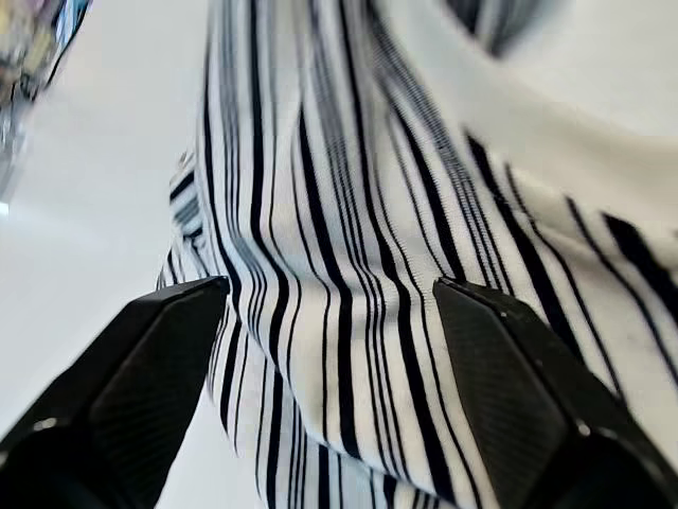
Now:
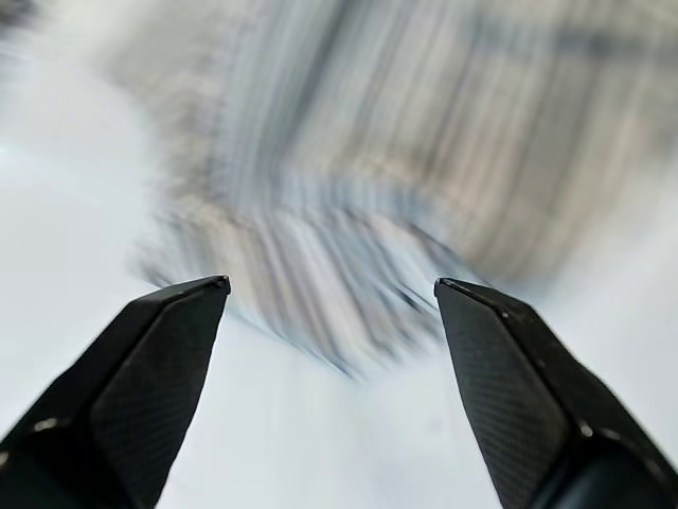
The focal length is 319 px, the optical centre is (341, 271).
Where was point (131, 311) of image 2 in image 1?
on the gripper
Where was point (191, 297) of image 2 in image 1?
on the gripper
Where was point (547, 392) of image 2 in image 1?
on the gripper
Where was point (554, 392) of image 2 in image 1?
on the gripper
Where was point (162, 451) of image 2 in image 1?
on the gripper
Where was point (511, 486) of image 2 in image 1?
on the gripper
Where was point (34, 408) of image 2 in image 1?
on the gripper
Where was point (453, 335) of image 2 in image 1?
on the gripper
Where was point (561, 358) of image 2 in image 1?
on the gripper
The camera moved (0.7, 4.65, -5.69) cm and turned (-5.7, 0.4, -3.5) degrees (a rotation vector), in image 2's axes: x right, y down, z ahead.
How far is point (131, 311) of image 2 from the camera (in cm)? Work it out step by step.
Same point in image 1: it moves with the camera, so can't triangulate
Estimated depth ≈ 6.7 cm
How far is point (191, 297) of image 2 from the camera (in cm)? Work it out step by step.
Same point in image 1: it moves with the camera, so can't triangulate
Estimated depth ≈ 7.8 cm
